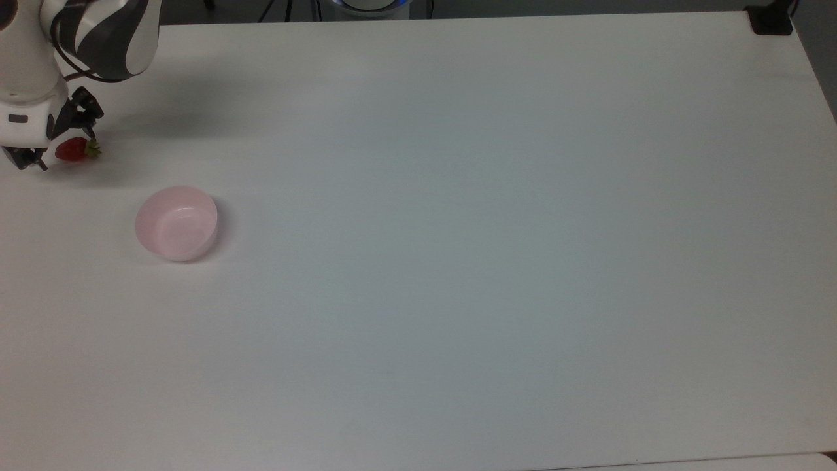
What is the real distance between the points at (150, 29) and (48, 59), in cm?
12.7
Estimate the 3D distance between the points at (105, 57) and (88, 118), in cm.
26.0
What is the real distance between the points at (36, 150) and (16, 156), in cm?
3.2
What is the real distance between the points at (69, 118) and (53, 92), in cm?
8.8
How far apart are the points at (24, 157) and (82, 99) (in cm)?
11.8
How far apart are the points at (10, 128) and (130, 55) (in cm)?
18.5
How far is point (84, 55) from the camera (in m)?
0.708
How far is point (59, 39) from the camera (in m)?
0.704
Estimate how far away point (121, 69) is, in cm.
72.1
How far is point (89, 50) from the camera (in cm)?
69.8
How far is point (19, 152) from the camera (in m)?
0.835
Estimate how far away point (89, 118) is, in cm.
91.6
